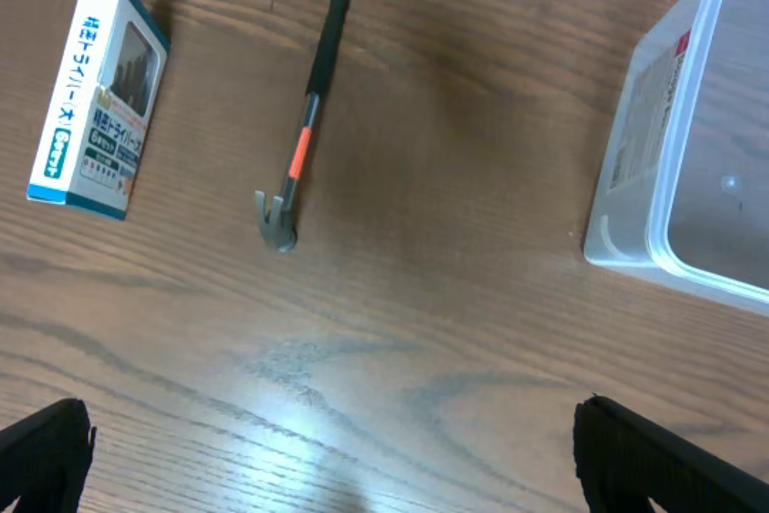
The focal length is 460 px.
how far do I still have to push forward to be even with the box at [117, 47]
Measure in cm. Format: JSON
Answer: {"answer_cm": 22}
Determine the left-right offset of the box at [117, 47] from the fingertips. Measure in cm. Format: JSON Count left as positive.
Answer: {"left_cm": 13}
In the wrist camera's image, what's the vertical gap between the box at [117, 47] and the gripper's pointing direction in cm? Format: JSON Count down as positive.
Answer: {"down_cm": -6}
